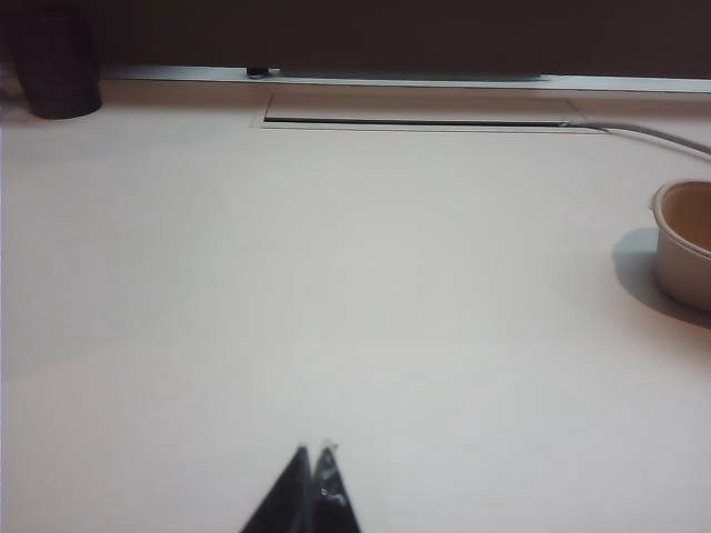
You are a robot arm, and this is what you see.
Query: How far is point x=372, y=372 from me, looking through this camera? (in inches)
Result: ~10.8 in
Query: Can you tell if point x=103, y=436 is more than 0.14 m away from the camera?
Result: yes
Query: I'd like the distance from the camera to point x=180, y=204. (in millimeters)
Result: ~415 mm
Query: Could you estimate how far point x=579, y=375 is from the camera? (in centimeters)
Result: ~27.8 cm
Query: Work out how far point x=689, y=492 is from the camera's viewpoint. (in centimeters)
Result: ~22.3 cm
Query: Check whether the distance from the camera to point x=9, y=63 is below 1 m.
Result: yes
